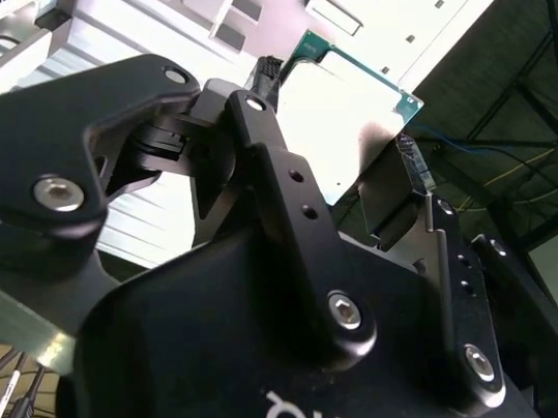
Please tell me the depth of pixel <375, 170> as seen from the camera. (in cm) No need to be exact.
approx. 16 centimeters

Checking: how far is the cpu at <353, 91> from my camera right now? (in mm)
approx. 145 millimeters

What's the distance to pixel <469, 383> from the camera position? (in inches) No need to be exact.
approx. 3 inches

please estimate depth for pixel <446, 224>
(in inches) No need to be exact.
approx. 5 inches

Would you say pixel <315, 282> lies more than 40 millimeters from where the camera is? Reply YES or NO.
YES

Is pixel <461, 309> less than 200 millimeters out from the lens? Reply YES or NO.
YES

